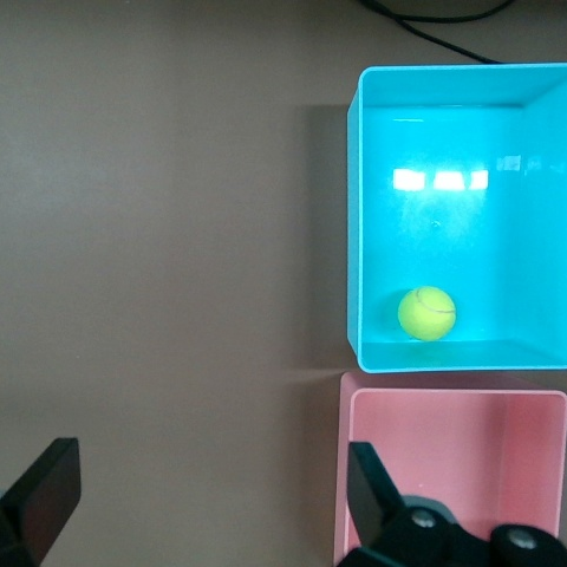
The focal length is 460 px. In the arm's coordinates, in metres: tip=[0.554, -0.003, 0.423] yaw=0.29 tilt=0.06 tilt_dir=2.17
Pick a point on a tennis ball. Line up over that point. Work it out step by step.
Tennis ball: pixel (427, 307)
Going straight down, the gripper lands at: (241, 310)
Offset right in the picture ≈ 0.216 m
Offset up in the picture ≈ 0.008 m
Picture right, in the arm's axes = (cos(yaw), sin(yaw)) = (cos(0.29), sin(0.29)) = (0.958, 0.286)
Picture up, in the arm's axes = (-sin(yaw), cos(yaw)) = (-0.286, 0.958)
Move = offset right × picture right + offset up × picture up = 0.216 × (0.958, 0.286) + 0.008 × (-0.286, 0.958) = (0.205, 0.069) m
Target = tip + move = (0.554, -0.003) + (0.205, 0.069) = (0.759, 0.066) m
Length of the move = √(0.205² + 0.069²) = 0.216 m
Already lined up (within 0.02 m)? 0.216 ≥ 0.02, so no
